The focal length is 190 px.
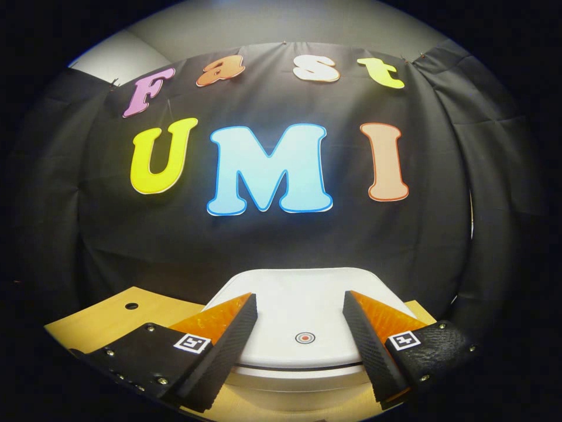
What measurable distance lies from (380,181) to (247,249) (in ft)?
1.53

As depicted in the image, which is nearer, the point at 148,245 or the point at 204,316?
the point at 204,316

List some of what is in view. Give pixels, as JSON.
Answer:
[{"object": "bin", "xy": [306, 346]}]

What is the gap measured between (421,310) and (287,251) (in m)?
0.52

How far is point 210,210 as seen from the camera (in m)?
0.53

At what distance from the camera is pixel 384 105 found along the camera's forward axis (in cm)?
51.1

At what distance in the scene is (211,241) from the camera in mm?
535

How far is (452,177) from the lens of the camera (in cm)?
48.0

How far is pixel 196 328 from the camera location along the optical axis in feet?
0.28

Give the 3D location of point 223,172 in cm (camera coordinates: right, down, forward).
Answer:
(-17.2, -12.7, 52.5)

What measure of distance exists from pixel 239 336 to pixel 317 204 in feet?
1.46

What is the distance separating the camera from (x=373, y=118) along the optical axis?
0.51m

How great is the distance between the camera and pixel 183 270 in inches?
21.43

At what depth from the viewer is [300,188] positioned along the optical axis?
0.51m

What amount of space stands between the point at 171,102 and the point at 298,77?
0.53m

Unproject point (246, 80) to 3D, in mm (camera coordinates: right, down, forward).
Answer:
(-155, -567, 546)

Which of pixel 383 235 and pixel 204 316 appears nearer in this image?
pixel 204 316

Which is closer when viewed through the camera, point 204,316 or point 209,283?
point 204,316
